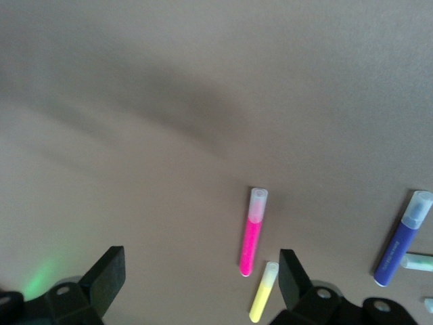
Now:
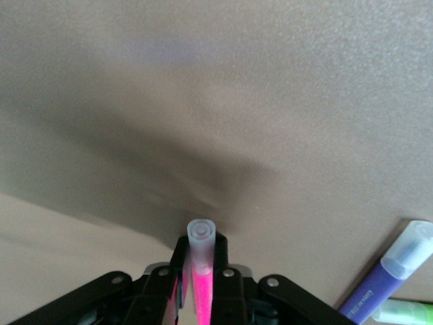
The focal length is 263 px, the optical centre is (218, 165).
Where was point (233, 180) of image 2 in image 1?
[307, 170]
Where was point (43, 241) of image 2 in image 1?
[189, 215]
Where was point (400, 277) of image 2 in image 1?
[414, 227]
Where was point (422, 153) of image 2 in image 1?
[411, 149]
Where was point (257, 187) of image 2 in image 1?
[320, 174]
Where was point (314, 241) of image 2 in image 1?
[356, 207]
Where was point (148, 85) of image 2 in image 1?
[269, 124]
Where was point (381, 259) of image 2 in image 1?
[401, 219]
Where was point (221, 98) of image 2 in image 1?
[303, 128]
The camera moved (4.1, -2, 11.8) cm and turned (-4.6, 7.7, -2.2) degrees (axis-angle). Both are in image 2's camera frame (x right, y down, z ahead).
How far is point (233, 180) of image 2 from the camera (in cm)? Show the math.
Same point in image 1: (307, 170)
Lens distortion: small
With the camera's turn undone = (307, 170) rotated by (4.6, -7.7, 2.2) degrees = (269, 152)
Parallax in x = 269 - 233 = 36 px
Pixels from centre = 269 - 218 = 51 px
Depth = (focal length * move right - pixels from centre * move ahead) / parallax = (263 * 4.1 - 51 * 11.8) / 36 = (1078.3 - 601.8) / 36 = 476.5 / 36 = 13.2 cm
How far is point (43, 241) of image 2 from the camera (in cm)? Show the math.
Same point in image 1: (189, 215)
Lens distortion: small
With the camera's turn undone = (189, 215) rotated by (4.6, -7.7, 2.2) degrees = (151, 192)
Parallax in x = 151 - 43 = 108 px
Pixels from centre = 151 - 218 = -67 px
Depth = (focal length * move right - pixels from centre * move ahead) / parallax = (263 * 4.1 - (-67) * 11.8) / 108 = (1078.3 - (-790.6)) / 108 = 1868.9 / 108 = 17.3 cm
